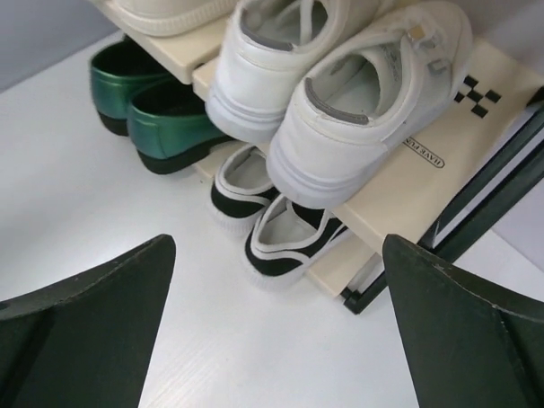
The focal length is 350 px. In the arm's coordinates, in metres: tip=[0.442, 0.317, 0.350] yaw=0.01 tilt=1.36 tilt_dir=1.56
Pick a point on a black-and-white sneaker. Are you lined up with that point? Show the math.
Black-and-white sneaker: at (292, 235)
Going straight down, the gripper lands at: (254, 333)
Offset right in the picture ≈ 0.034 m
Offset up in the picture ≈ 0.092 m
Picture right, in the arm's axes = (cos(yaw), sin(yaw)) = (cos(0.01), sin(0.01)) = (1.000, 0.010)
Picture up, in the arm's axes = (-sin(yaw), cos(yaw)) = (-0.010, 1.000)
Move = offset right × picture right + offset up × picture up = 0.034 × (1.000, 0.010) + 0.092 × (-0.010, 1.000) = (0.033, 0.092) m
Target = tip + move = (0.442, 0.317) + (0.033, 0.092) = (0.475, 0.409) m
Distance to move = √(0.033² + 0.092²) = 0.098 m
Lined up (within 0.02 m)? 0.098 ≥ 0.02, so no
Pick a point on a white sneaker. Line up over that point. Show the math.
White sneaker: at (284, 26)
Going straight down, the gripper lands at: (254, 333)
Offset right in the picture ≈ 0.005 m
Offset up in the picture ≈ 0.173 m
Picture right, in the arm's axes = (cos(yaw), sin(yaw)) = (cos(0.01), sin(0.01)) = (1.000, 0.010)
Picture up, in the arm's axes = (-sin(yaw), cos(yaw)) = (-0.010, 1.000)
Move = offset right × picture right + offset up × picture up = 0.005 × (1.000, 0.010) + 0.173 × (-0.010, 1.000) = (0.003, 0.173) m
Target = tip + move = (0.442, 0.317) + (0.003, 0.173) = (0.445, 0.490) m
Distance to move = √(0.003² + 0.173²) = 0.173 m
Lined up to begin with (within 0.02 m)? 0.173 ≥ 0.02, so no
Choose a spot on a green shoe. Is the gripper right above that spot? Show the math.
Green shoe: at (174, 134)
Going straight down, the gripper lands at: (254, 333)
Offset right in the picture ≈ -0.109 m
Offset up in the picture ≈ 0.214 m
Picture right, in the arm's axes = (cos(yaw), sin(yaw)) = (cos(0.01), sin(0.01)) = (1.000, 0.010)
Picture up, in the arm's axes = (-sin(yaw), cos(yaw)) = (-0.010, 1.000)
Move = offset right × picture right + offset up × picture up = -0.109 × (1.000, 0.010) + 0.214 × (-0.010, 1.000) = (-0.111, 0.213) m
Target = tip + move = (0.442, 0.317) + (-0.111, 0.213) = (0.331, 0.530) m
Distance to move = √((-0.111)² + 0.213²) = 0.240 m
Lined up (within 0.02 m)? 0.240 ≥ 0.02, so no
